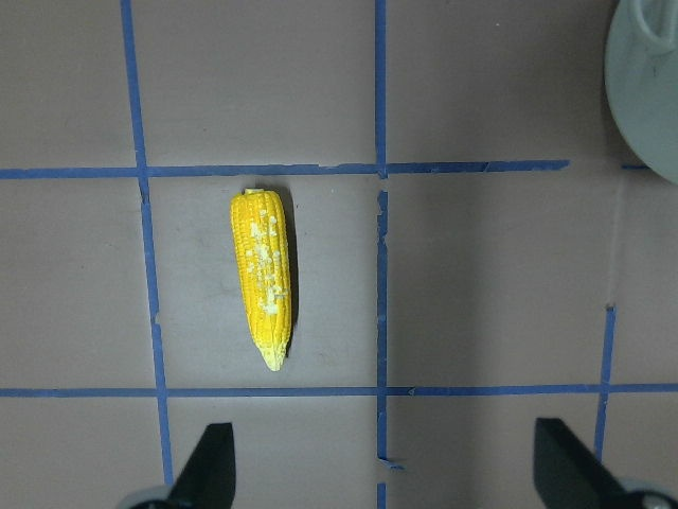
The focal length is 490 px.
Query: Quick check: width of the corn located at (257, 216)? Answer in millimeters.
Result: about 47 mm
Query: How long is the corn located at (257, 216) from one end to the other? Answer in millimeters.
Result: about 182 mm
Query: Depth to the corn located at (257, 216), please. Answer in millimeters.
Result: about 450 mm
